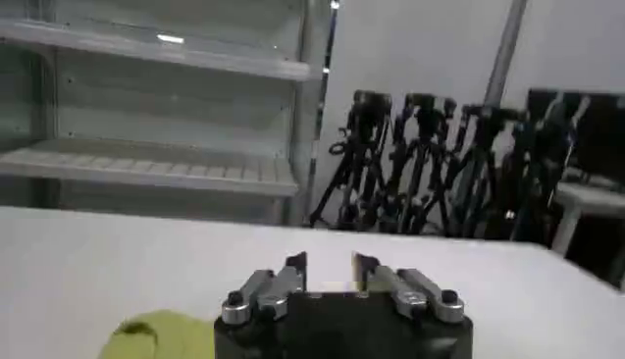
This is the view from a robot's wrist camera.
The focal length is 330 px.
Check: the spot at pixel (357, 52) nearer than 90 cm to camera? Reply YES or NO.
NO
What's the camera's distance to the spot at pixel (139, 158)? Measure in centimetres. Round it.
Roughly 111 cm from the viewpoint.
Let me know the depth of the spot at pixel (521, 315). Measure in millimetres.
Approximately 423 mm.
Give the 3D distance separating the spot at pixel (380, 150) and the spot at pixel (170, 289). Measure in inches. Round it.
Around 33 in, point to point.
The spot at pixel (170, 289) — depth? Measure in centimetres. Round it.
Roughly 38 cm from the viewpoint.
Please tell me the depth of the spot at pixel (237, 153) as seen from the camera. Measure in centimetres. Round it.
It's roughly 132 cm from the lens.
